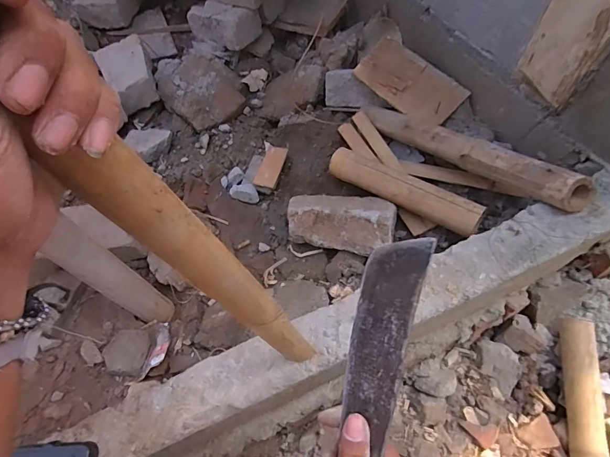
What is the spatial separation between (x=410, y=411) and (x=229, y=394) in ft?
1.258

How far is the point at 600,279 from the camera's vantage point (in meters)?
0.815

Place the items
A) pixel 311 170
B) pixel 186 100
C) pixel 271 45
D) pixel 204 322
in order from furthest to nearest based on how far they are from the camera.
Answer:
pixel 271 45, pixel 186 100, pixel 311 170, pixel 204 322

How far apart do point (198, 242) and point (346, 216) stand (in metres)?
0.460

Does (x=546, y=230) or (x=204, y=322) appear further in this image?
(x=204, y=322)

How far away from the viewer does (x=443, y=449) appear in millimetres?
711

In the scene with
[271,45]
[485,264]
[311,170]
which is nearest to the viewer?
[485,264]

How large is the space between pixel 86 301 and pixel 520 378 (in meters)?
0.816

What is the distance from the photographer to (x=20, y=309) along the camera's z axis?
0.192 meters

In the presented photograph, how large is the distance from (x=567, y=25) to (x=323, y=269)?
1.614 ft

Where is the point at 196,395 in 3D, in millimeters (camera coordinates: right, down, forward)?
(-136, 209, 490)

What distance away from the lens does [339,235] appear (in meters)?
0.693

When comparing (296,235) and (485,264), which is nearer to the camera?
(485,264)

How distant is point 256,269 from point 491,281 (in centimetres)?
38.4

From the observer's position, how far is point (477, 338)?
78.5cm

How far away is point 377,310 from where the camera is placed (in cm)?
33.9

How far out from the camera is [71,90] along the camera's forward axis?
13.5cm

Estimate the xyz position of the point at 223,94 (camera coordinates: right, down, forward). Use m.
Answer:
(-0.194, -0.319, 0.936)

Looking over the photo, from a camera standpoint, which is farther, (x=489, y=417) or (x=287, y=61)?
(x=287, y=61)

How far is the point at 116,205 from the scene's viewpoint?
0.199 meters

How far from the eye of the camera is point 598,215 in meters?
0.587

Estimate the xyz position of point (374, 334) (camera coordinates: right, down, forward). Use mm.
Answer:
(56, 87, 337)

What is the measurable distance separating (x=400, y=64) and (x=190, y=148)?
484mm
